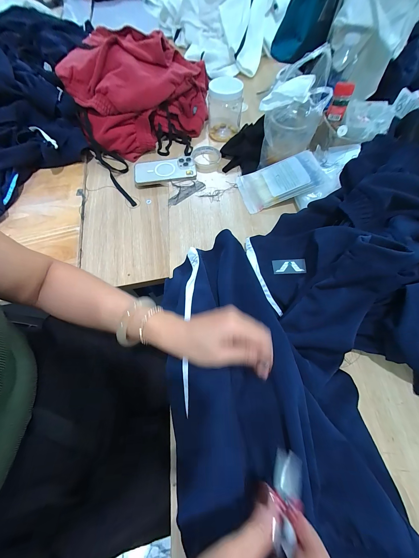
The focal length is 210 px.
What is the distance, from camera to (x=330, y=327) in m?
0.292

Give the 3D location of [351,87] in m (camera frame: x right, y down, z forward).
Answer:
(0.324, -0.436, 0.485)

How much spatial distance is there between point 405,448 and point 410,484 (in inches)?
1.50

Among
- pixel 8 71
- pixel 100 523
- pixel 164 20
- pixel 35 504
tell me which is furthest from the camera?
pixel 164 20

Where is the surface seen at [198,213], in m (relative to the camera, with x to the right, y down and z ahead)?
(-0.023, -0.146, 0.473)

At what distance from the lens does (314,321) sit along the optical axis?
0.303 metres

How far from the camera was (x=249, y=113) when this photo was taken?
2.548 ft

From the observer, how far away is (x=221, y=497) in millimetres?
240

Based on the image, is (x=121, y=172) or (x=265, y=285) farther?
(x=121, y=172)

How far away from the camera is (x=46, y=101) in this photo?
0.547 m

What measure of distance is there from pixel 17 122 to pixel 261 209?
0.648m

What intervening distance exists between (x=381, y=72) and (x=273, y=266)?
2.113 feet

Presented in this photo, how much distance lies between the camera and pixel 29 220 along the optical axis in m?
0.516

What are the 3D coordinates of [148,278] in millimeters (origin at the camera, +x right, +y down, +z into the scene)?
(-130, -1, 452)

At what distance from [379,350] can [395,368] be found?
0.059m

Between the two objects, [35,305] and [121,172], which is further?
[121,172]

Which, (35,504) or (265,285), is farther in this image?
(265,285)

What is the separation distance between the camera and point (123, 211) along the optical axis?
1.744ft

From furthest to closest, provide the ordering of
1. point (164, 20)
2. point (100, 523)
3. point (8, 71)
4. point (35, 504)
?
point (164, 20), point (8, 71), point (100, 523), point (35, 504)

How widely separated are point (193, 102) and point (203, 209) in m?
0.390

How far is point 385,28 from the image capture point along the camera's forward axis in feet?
1.550

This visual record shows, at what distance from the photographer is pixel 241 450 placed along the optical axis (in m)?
0.262

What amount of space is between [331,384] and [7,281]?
0.439m
